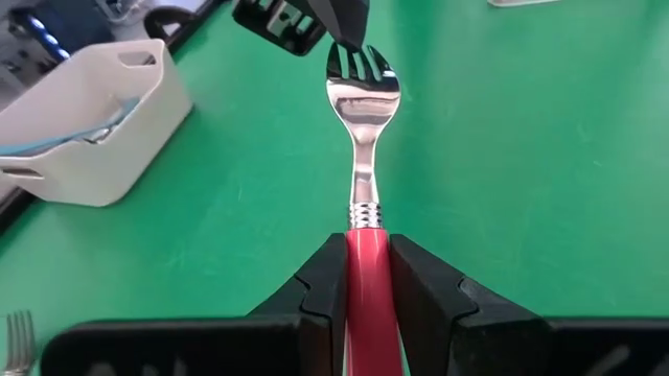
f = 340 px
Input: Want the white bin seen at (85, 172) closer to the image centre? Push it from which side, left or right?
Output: left
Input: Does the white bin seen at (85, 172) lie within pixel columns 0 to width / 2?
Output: yes
